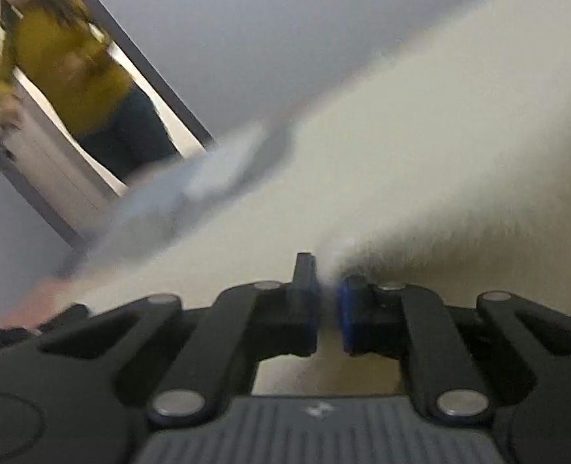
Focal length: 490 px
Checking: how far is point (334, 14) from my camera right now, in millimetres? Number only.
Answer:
1168
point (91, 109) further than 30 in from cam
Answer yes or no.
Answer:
yes
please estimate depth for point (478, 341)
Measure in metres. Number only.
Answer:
0.086
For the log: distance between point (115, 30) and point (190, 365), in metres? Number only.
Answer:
1.596
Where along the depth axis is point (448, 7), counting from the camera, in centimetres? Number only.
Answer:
105.1
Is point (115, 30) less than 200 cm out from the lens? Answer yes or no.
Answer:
yes
